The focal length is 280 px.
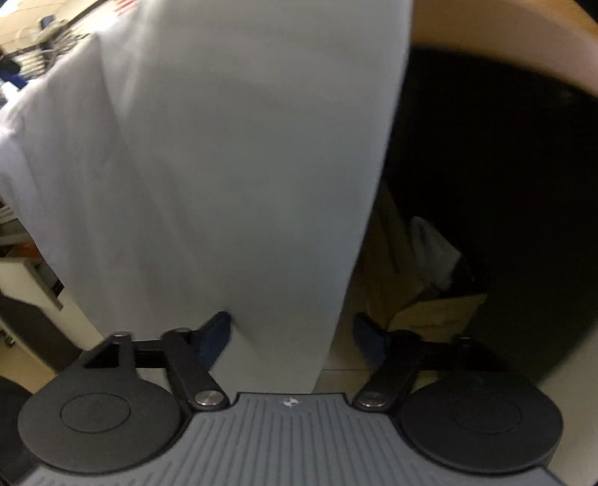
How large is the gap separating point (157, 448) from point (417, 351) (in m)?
0.076

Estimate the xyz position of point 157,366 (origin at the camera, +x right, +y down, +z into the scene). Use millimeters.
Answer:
(-42, 36, 80)

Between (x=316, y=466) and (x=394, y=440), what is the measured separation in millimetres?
17

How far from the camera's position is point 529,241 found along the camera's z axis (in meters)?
0.263

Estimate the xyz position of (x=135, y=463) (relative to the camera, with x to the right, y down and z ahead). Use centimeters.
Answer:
(-2.8, 3.7, 3.5)

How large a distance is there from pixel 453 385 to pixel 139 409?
0.247 feet

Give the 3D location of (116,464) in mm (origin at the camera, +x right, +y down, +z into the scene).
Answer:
(-31, 37, 33)

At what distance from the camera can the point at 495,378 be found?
0.056 metres

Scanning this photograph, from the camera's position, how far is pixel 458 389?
5.5cm

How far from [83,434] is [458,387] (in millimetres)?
87

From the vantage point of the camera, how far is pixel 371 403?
5.6cm

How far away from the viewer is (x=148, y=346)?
0.270ft

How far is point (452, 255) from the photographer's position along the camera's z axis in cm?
40.1

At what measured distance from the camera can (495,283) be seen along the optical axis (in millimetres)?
333

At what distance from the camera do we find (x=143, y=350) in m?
0.079

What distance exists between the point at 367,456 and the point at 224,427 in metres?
0.029

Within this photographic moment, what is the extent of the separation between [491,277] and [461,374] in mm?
379

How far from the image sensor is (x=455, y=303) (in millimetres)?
365
